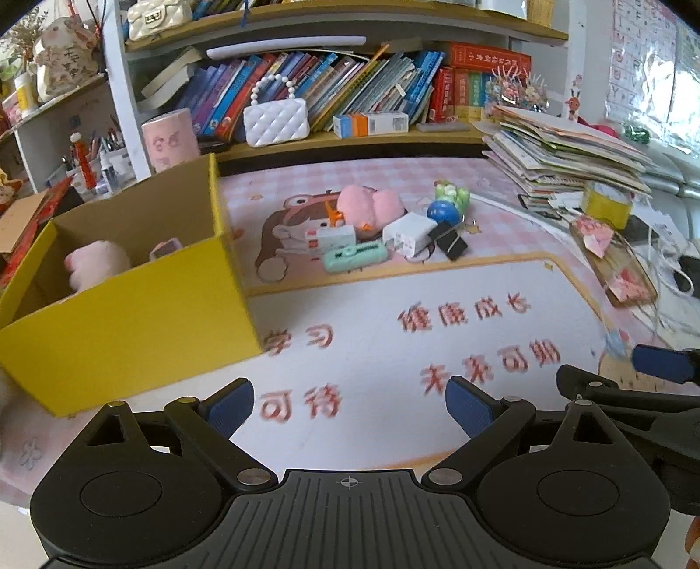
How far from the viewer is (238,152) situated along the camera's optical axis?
0.574 meters

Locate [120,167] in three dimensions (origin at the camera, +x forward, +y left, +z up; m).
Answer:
(0.612, 0.575, 0.334)

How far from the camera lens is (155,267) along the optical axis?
7.00 inches

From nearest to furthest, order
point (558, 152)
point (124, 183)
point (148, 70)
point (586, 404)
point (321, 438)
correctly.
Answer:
point (586, 404) → point (321, 438) → point (558, 152) → point (148, 70) → point (124, 183)

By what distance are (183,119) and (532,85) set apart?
0.737m

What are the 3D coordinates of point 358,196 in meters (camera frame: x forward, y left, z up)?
(0.358, -0.008, 0.120)

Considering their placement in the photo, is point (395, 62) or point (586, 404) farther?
point (395, 62)

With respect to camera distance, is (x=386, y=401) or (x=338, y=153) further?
(x=338, y=153)

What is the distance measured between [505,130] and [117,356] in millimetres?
691

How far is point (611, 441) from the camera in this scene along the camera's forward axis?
6.1cm

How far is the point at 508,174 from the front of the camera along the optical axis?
0.533 m

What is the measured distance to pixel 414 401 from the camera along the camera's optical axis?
9.24 inches

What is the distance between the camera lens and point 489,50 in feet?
1.745

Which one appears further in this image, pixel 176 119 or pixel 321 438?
pixel 176 119

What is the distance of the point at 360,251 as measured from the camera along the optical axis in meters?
0.345

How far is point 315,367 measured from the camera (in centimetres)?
26.1

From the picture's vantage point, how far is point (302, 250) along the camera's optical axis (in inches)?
14.84

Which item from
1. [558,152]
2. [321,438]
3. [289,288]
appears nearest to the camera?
[321,438]

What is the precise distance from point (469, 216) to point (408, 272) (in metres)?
0.162

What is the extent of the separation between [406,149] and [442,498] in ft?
2.197

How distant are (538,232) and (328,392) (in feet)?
1.189

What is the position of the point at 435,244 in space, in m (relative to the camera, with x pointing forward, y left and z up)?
(0.377, -0.099, 0.068)

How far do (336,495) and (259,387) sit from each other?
0.681 ft
